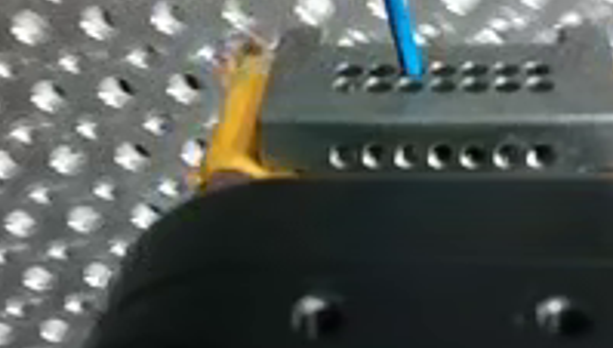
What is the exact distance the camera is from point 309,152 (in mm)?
120

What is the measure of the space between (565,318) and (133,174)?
229 mm

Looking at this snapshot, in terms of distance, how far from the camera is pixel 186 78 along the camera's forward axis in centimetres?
28.0

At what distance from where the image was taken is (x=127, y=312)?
0.083m

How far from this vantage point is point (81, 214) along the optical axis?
30.1cm

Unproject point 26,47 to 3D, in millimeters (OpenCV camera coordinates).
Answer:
(-80, -36, 281)

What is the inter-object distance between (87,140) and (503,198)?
0.219 metres

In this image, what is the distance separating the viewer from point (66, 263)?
0.308 meters

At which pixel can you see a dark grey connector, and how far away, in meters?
(420, 143), 0.117 meters

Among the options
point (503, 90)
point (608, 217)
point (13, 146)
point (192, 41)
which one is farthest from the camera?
point (13, 146)

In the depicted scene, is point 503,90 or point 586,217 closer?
point 586,217

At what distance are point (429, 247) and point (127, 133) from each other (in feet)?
0.705

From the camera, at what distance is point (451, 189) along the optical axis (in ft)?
0.295

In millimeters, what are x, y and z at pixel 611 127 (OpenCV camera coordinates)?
(38, -6, 113)

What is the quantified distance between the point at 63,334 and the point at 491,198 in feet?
0.845

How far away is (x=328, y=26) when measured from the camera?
10.41 inches

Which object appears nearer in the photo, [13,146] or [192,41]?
[192,41]

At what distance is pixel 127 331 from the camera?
0.081 metres
